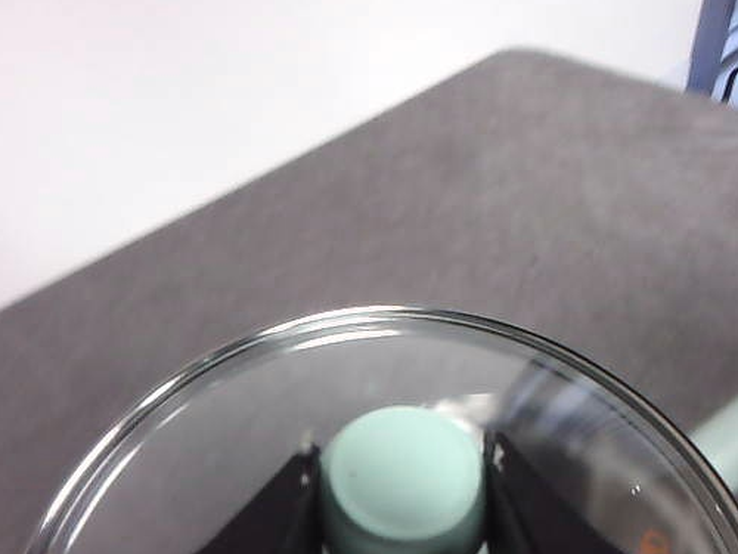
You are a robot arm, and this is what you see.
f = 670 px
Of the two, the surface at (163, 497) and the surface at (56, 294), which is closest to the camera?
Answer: the surface at (163, 497)
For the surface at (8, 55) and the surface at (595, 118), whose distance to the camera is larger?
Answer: the surface at (595, 118)
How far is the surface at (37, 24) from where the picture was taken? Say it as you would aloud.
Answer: forty-nine centimetres
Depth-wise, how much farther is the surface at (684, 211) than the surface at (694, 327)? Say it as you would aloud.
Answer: eleven centimetres
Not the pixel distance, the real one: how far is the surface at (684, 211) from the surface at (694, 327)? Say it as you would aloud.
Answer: fifteen centimetres
